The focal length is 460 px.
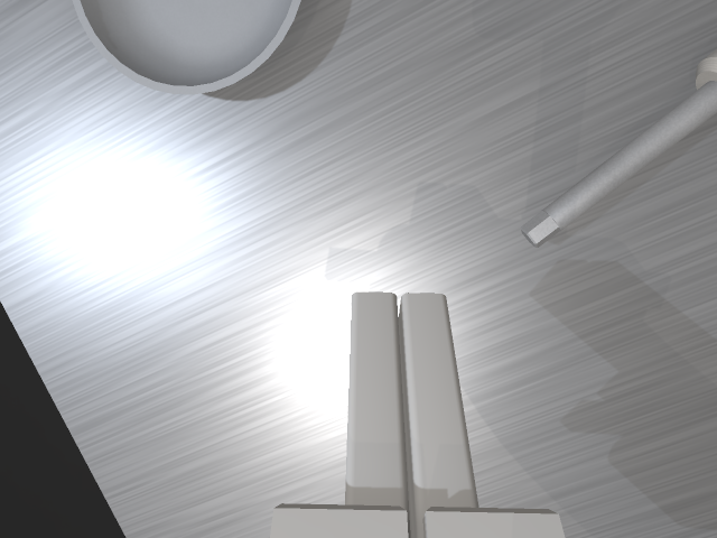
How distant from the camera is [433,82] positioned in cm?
17.8

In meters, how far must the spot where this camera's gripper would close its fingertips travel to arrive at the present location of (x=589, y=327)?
0.106

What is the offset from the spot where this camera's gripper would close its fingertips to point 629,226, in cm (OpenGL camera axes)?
(9.3, 2.7, -6.0)

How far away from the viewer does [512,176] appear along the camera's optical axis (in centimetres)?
17.9

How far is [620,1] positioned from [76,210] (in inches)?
9.09

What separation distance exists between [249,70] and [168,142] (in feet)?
0.169

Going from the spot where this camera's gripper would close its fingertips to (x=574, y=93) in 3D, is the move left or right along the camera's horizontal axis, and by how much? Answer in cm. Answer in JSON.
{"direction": "right", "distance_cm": 7.0}

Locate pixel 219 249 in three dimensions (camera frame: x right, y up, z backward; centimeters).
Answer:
(-5.9, 0.8, -19.7)

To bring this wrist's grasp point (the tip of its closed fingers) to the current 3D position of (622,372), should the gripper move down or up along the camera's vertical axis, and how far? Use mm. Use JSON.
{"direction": "down", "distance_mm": 30}

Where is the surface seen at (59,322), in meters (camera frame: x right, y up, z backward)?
(-0.136, -0.024, -0.211)

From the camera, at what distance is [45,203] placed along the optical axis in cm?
20.4

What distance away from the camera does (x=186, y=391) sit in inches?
8.19

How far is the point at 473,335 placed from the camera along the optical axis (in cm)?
18.9

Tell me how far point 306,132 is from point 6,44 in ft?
0.443

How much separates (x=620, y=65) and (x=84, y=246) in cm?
22.8

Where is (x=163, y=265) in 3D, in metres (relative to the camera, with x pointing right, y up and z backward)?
(-0.085, 0.002, -0.201)

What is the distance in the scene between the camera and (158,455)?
21.4 cm

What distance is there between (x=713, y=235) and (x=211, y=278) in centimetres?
19.8

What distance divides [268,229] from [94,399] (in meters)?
0.116

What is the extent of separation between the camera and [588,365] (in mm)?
185

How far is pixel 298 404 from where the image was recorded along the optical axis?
202 millimetres

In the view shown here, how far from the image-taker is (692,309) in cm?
17.7
